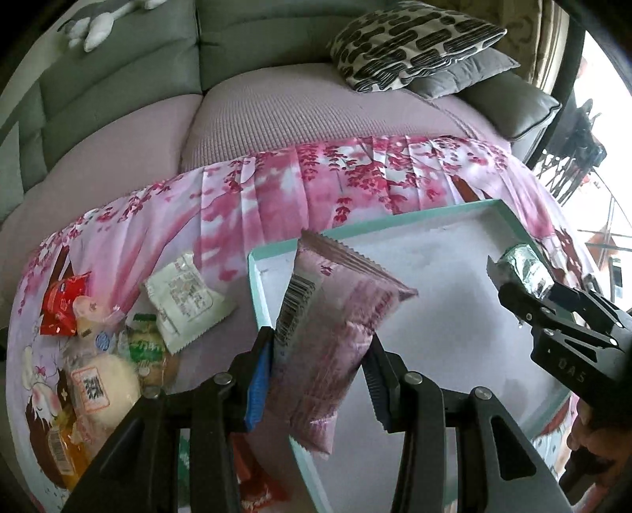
- What distance is there between the surface at x=177, y=183 and the surface at x=500, y=360?
- About 41.8 centimetres
- hey which is further back, the surface at x=342, y=457 or the surface at x=322, y=68
- The surface at x=322, y=68
- The surface at x=500, y=360 closer than 28 centimetres to the lens?
- Yes
- Give the depth of the surface at x=475, y=190 relative to the camera.
- About 27.3 centimetres
- Check which of the surface at x=311, y=75 and the surface at x=177, y=183 is farther from the camera.
- The surface at x=311, y=75
- Say the depth of the surface at x=432, y=354.
- About 17.0 centimetres
